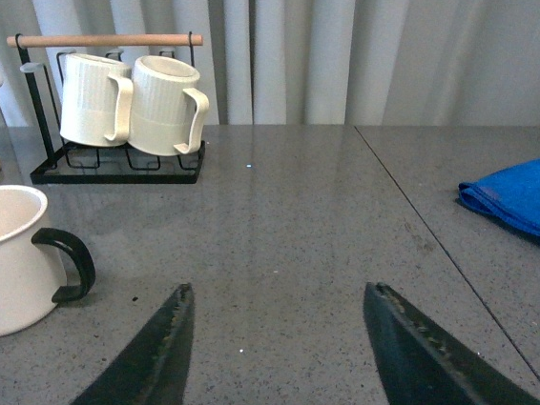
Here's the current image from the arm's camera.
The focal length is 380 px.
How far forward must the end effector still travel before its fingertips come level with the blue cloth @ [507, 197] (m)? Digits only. 0.278
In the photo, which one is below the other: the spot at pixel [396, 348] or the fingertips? the spot at pixel [396, 348]
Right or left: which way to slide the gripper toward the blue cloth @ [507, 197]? right
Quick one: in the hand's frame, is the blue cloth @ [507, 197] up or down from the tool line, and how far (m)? down by 0.123
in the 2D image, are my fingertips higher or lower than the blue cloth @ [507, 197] lower
